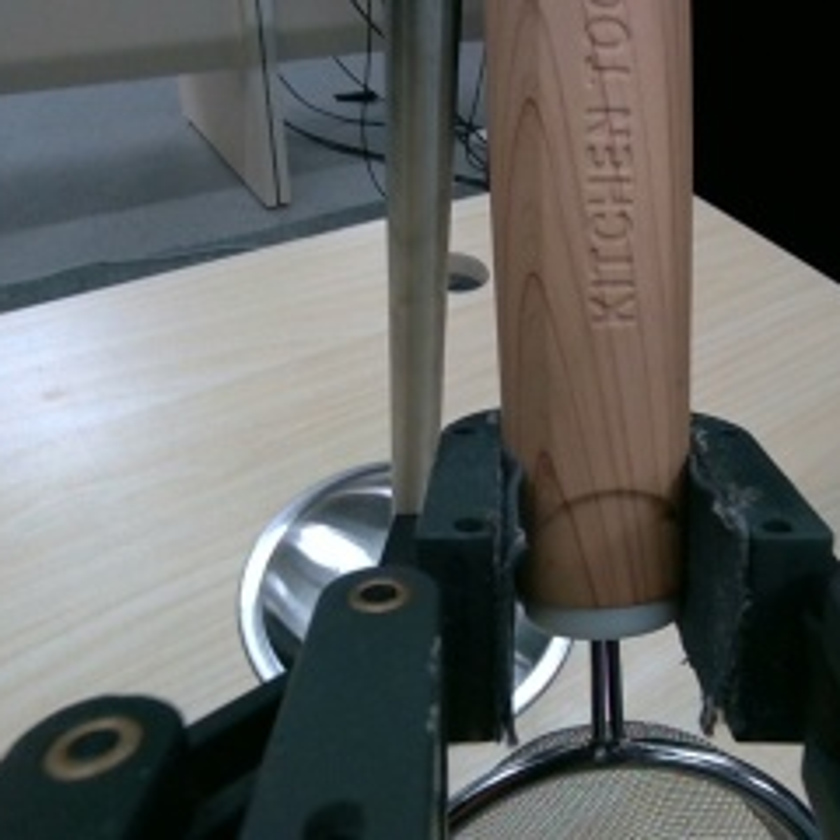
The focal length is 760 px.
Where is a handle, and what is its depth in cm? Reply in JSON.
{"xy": [593, 57], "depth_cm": 8.5}
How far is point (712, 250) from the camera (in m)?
0.610
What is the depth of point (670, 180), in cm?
9.0
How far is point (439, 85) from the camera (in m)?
0.180
